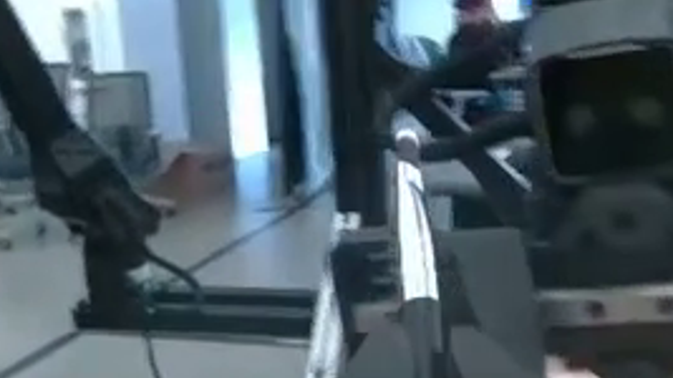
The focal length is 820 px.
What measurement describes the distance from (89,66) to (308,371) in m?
4.880

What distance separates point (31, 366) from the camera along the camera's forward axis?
2895mm

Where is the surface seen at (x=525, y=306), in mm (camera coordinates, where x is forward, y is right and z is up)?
(217, 51, -31)

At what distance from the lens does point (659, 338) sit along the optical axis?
0.770 ft

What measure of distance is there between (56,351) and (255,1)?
302.5 centimetres

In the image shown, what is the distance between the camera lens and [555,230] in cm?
24.4

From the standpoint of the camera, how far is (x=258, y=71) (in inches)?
213.87

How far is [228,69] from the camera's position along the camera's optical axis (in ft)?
17.760

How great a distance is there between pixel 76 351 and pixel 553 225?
3.006m

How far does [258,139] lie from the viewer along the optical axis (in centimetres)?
547.1

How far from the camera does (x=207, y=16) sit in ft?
17.570

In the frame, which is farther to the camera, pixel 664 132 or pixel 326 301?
pixel 326 301

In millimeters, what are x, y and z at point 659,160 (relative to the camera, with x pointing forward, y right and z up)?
(239, 95, 8)

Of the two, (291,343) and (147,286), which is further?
(147,286)

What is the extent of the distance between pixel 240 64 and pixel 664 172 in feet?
17.358

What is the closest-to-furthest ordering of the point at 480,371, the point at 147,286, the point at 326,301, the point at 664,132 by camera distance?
the point at 480,371 < the point at 664,132 < the point at 326,301 < the point at 147,286

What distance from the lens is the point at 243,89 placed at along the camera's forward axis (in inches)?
214.30

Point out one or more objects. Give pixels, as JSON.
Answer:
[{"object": "slim makeup brush", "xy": [412, 283]}]
